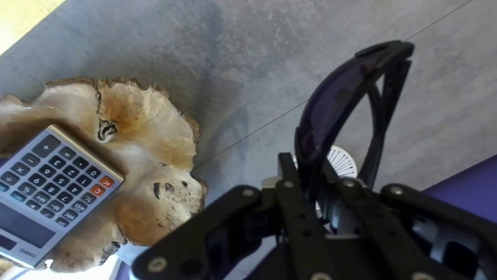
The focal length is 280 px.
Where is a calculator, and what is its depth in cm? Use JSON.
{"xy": [57, 180], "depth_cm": 32.2}
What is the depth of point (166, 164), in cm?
32.9
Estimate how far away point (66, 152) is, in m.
0.318
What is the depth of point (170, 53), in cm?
31.2
